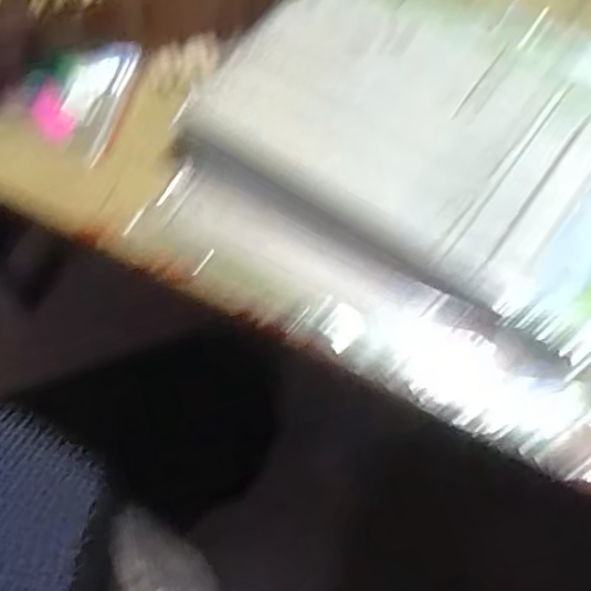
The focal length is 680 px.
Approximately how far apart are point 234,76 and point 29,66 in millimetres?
114

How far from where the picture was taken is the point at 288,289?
0.322 metres

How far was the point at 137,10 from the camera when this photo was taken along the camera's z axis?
0.406 meters

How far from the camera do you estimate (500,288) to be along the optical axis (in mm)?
309

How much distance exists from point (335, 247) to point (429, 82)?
10.0 cm

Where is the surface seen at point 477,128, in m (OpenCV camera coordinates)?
(0.085, -0.079, 0.342)

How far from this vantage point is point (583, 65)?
36.7 centimetres

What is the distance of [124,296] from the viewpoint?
43.56 inches

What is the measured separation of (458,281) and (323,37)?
5.81 inches

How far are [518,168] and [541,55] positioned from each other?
7.3 centimetres

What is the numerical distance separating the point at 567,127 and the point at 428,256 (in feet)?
0.328

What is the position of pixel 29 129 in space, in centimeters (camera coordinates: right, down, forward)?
(-14.4, -8.8, 35.5)

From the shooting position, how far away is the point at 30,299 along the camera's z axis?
107.0cm

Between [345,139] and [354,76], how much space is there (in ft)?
0.129

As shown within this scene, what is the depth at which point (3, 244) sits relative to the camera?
98.1 cm

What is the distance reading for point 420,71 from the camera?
1.162ft

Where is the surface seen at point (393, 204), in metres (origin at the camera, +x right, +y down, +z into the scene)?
(0.043, -0.040, 0.317)

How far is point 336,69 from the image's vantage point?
352 mm
